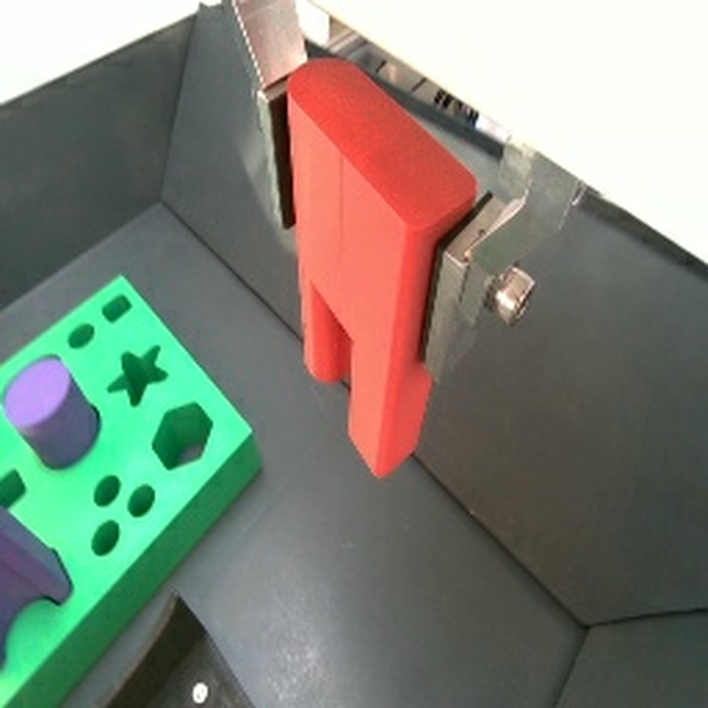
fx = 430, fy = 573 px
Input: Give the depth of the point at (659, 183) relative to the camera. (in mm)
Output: 61
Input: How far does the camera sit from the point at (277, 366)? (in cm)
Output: 47.5
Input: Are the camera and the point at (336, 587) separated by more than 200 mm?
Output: Yes.
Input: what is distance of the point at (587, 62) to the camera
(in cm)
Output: 6.1
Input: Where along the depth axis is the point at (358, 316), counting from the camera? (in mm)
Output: 139
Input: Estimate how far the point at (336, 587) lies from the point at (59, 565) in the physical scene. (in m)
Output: 0.211
